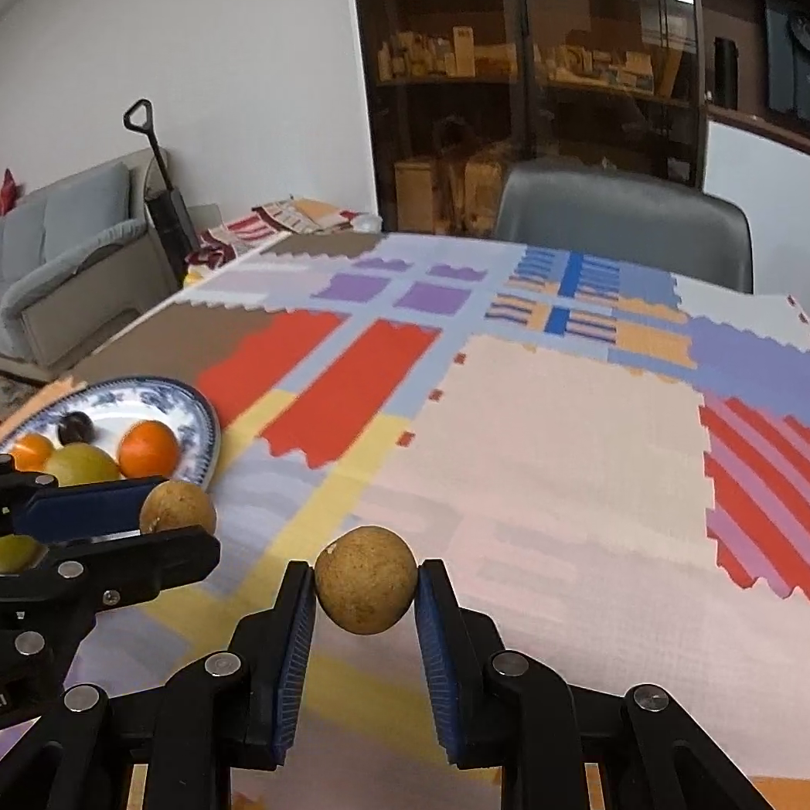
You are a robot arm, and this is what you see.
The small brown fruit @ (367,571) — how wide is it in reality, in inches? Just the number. 1.0
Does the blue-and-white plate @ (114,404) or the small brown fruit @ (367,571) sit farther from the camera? blue-and-white plate
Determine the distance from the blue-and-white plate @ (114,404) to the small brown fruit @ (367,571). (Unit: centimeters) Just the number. 30.7
